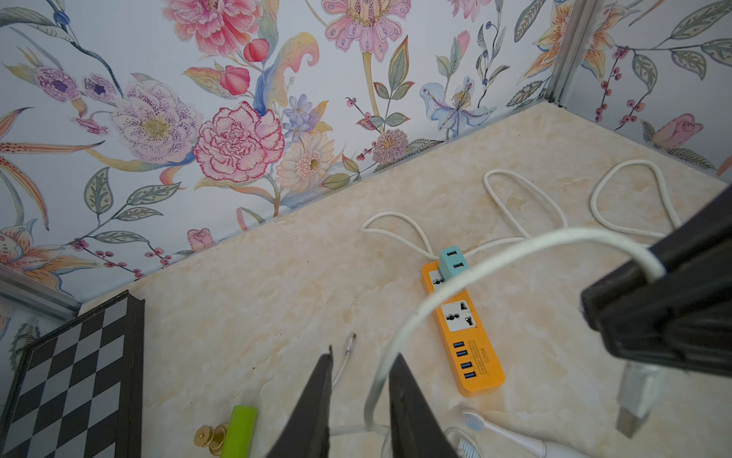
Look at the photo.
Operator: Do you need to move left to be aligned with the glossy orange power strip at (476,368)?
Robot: no
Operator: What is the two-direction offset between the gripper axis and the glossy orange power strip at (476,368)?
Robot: It's 13.0 cm to the right and 18.0 cm down.
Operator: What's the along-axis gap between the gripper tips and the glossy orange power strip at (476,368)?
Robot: Close to 12.8 cm.
